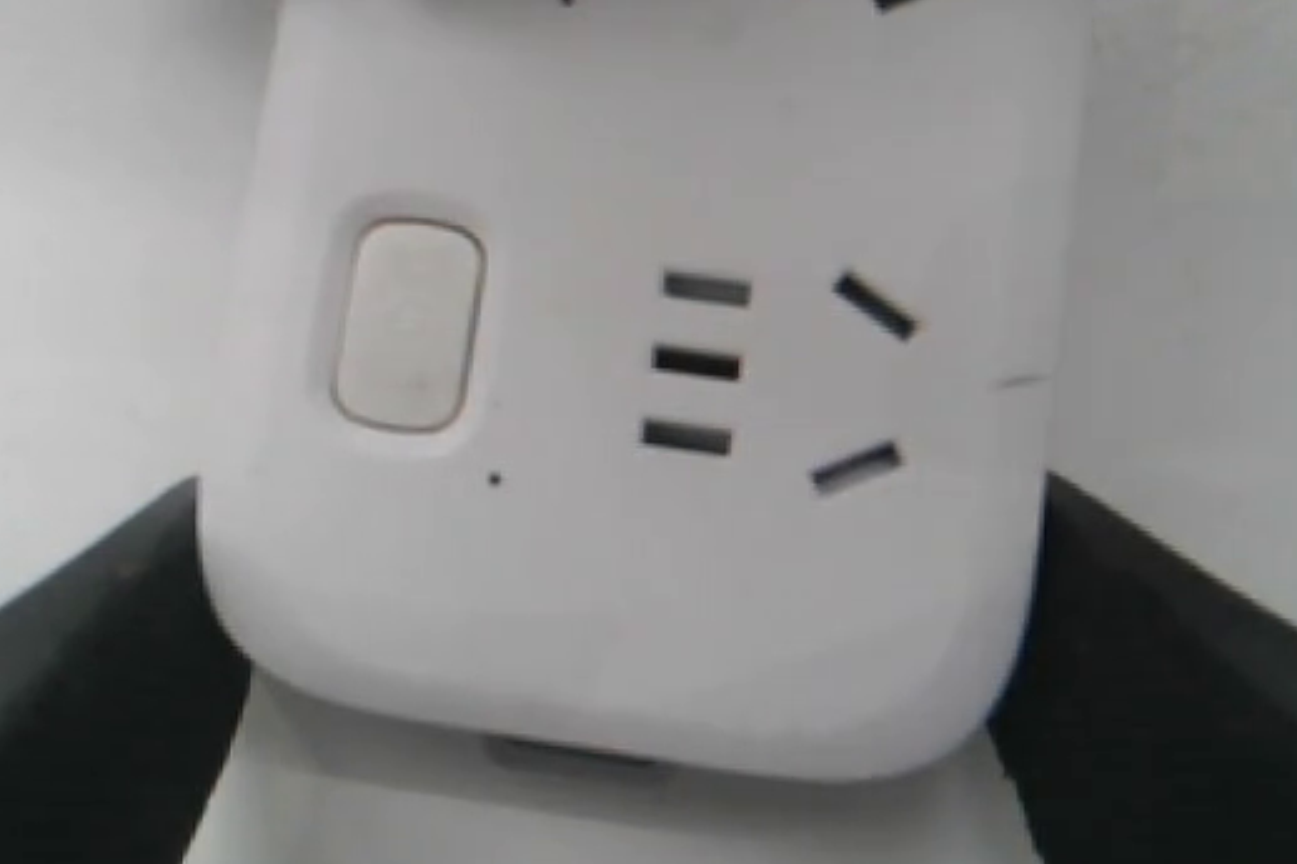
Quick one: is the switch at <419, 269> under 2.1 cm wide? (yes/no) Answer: Yes.
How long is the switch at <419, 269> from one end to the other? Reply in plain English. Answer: Estimated 1.7 cm.
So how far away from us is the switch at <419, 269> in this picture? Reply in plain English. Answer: Somewhere near 10.0 cm.
